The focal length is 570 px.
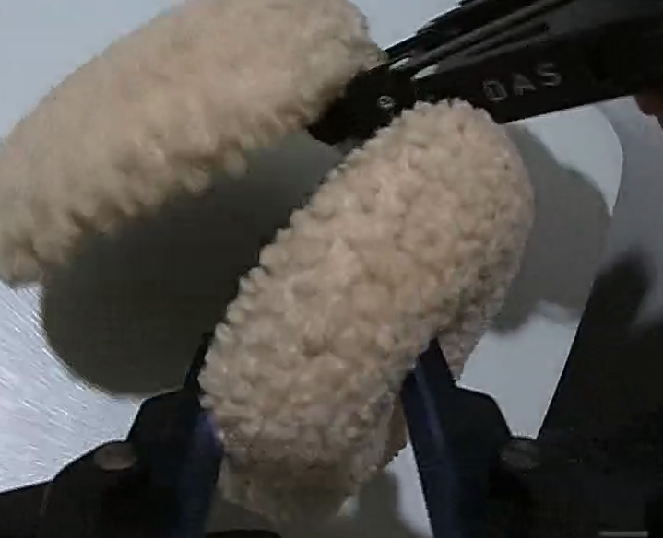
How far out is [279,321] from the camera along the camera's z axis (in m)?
0.09

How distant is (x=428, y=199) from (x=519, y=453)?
0.153 feet

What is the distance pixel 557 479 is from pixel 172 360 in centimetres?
13.0

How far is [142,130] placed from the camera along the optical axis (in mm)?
107

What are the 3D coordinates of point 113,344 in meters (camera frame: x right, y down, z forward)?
(-0.068, 0.025, 0.168)

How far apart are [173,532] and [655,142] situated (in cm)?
40.0

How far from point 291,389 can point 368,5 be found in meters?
0.26

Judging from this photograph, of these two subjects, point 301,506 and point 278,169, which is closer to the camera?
point 301,506

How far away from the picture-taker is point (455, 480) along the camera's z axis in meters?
0.08

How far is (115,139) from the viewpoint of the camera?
0.350ft

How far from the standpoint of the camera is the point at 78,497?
70 millimetres

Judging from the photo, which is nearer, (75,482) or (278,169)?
(75,482)

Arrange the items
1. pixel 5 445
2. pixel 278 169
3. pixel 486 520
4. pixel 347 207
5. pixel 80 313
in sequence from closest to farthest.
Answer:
pixel 486 520
pixel 347 207
pixel 5 445
pixel 80 313
pixel 278 169

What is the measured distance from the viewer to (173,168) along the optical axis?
0.11m

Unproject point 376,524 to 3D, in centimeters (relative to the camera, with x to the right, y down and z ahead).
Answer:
(1.6, 8.7, 17.8)

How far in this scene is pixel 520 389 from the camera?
225 millimetres

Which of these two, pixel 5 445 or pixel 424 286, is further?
pixel 5 445

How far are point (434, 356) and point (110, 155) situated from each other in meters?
0.07

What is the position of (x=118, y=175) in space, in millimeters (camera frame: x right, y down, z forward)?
(-43, -18, 107)

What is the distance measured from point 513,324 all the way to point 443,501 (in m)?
0.17

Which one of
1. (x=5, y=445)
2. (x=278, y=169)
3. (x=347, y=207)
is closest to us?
(x=347, y=207)

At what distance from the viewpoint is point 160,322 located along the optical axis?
0.580ft

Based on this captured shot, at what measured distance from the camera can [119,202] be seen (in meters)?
0.11
